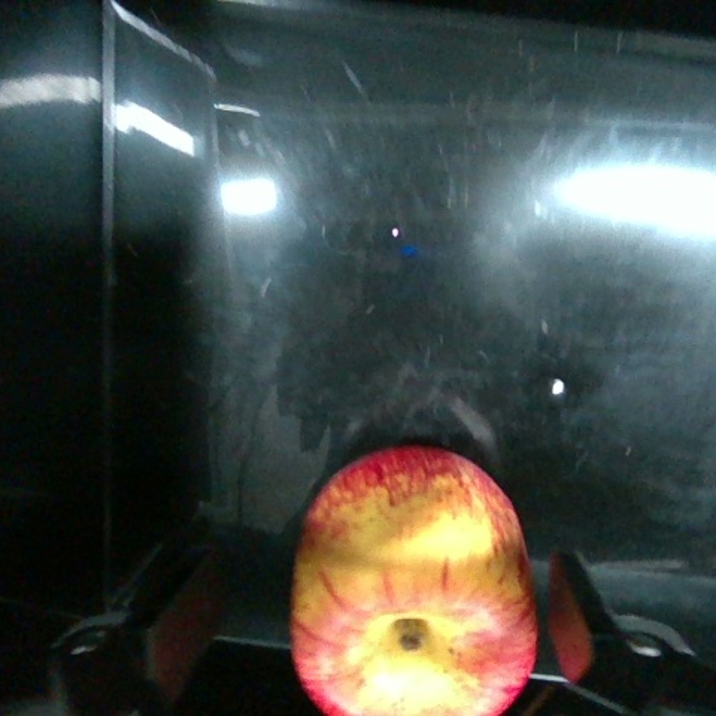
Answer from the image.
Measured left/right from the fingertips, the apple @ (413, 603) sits 0.9 cm right.
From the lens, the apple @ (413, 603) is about 13.5 cm away.
